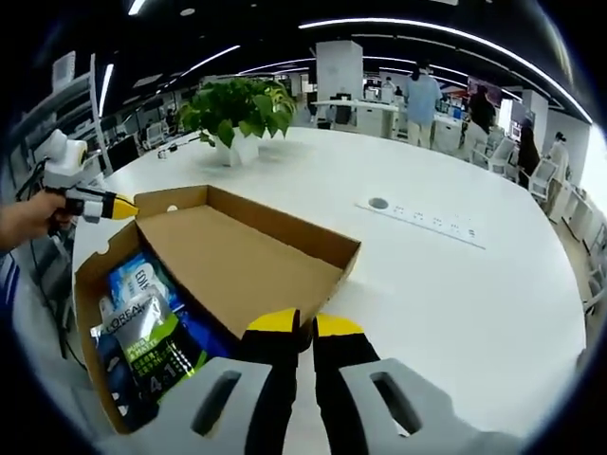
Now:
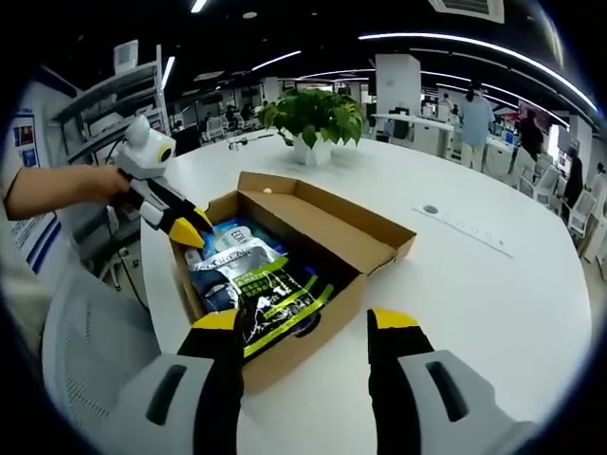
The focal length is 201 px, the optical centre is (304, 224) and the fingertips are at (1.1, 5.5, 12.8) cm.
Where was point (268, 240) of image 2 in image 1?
[167, 283]
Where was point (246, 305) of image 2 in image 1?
[140, 388]
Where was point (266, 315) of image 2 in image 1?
[159, 402]
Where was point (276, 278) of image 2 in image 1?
[166, 349]
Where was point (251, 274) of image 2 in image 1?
[143, 343]
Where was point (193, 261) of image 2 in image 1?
[106, 314]
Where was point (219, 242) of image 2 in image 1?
[125, 287]
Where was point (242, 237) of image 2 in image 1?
[144, 280]
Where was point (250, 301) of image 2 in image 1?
[144, 383]
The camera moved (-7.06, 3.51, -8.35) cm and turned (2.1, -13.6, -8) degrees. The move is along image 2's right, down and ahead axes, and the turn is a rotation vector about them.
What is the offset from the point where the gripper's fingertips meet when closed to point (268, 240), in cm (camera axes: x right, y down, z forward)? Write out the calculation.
Match in image 1: (167, 283)
Lens distortion: too large to triangulate
Estimated depth ~ 31.3 cm
Right of the camera = (x - centre x) * depth / focal length = (268 - 304) * 31.3 / 201 = -5.6 cm
Down from the camera = (y - centre y) * depth / focal length = (240 - 224) * 31.3 / 201 = 2.5 cm
Offset = (right, down, depth) - fingertips = (-5.6, 2.5, 31.3) - (1.1, 5.5, 12.8) = (-6.7, -3.0, 18.5) cm
Between the fingers? no
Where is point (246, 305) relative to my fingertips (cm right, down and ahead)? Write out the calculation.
Match in image 1: (140, 388)
Lens distortion: too large to triangulate
Estimated depth ~ 18.4 cm
Right of the camera ~ -5.9 cm
Down from the camera ~ 8.2 cm
Offset = (right, down, depth) - fingertips = (-5.9, 8.2, 18.4) - (1.1, 5.5, 12.8) = (-7.0, 2.7, 5.6) cm
Between the fingers? no
